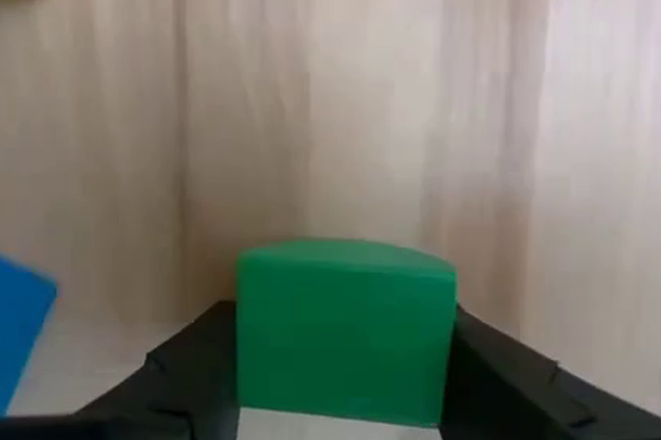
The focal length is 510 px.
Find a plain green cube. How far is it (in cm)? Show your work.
Location: (345, 323)
Endpoints: (238, 316), (450, 340)
Apparent size = sqrt((450 - 238)^2 + (340 - 316)^2) = 213 px
Physical size: about 3.5 cm
Depth = focal length * physical size / apparent size = 510 * 3.5 / 213 = 8.4 cm
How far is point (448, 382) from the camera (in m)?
0.087
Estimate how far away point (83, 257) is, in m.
0.103
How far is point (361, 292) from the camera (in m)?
0.083
